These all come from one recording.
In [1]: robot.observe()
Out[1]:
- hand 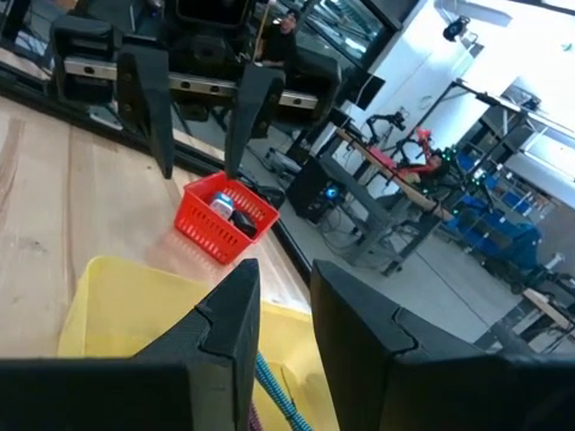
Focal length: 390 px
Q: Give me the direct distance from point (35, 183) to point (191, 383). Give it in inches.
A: About 17.1 inches
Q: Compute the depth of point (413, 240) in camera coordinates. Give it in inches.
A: About 140.9 inches
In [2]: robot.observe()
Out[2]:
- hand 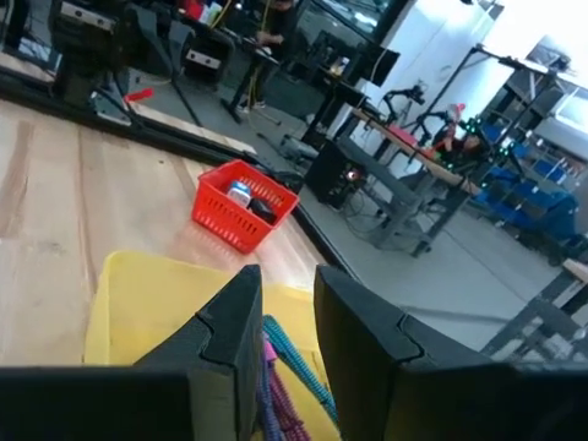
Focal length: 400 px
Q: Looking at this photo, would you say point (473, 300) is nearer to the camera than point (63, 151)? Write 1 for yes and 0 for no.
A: 0
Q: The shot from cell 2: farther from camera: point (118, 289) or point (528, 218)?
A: Point (528, 218)
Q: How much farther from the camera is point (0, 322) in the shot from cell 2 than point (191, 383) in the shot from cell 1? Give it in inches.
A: 8.4 inches
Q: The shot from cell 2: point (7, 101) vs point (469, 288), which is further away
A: Point (469, 288)
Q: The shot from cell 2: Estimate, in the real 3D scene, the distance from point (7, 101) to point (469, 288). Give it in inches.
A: About 153.9 inches
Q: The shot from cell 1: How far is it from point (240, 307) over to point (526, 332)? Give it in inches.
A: About 128.5 inches
